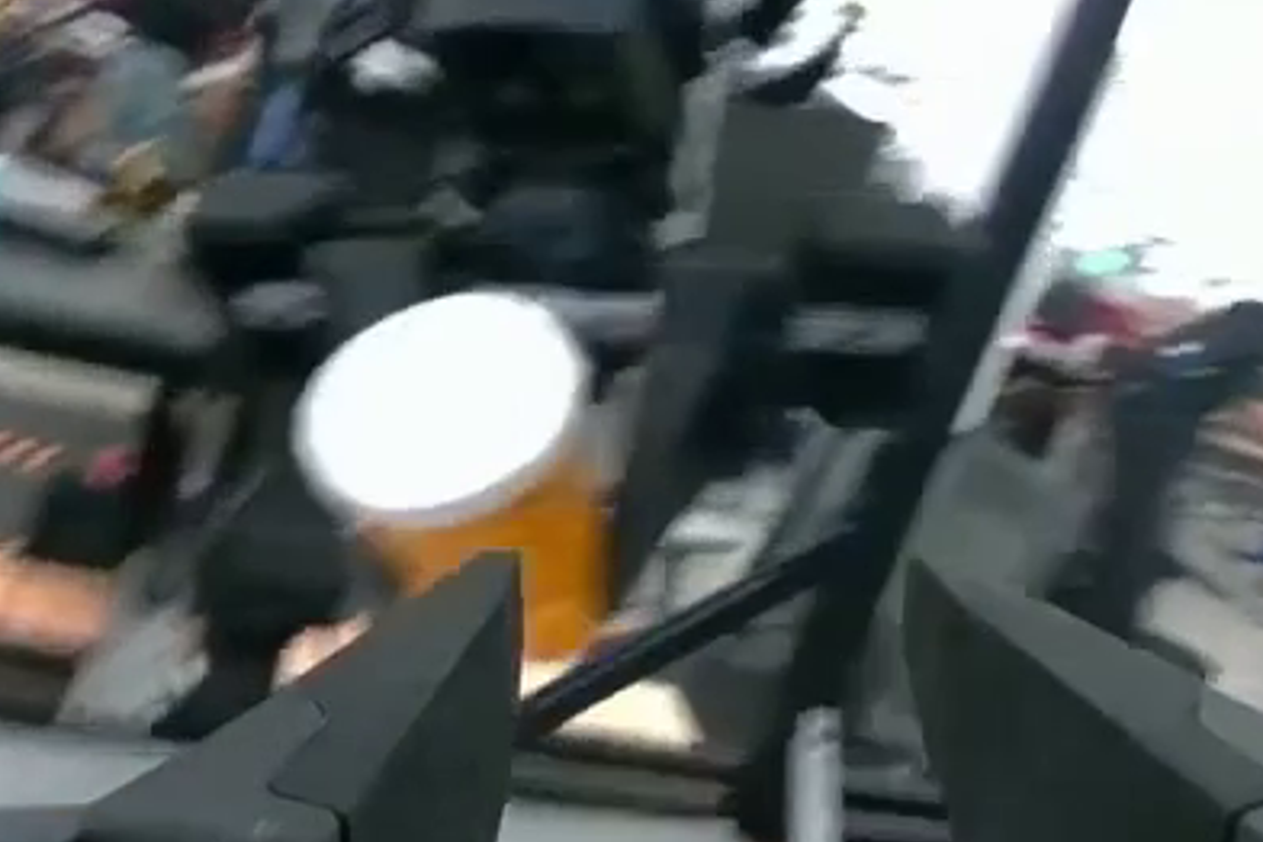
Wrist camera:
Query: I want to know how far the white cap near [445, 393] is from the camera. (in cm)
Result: It's about 17.2 cm away.
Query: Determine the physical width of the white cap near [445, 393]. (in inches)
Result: Around 1.9 in across.
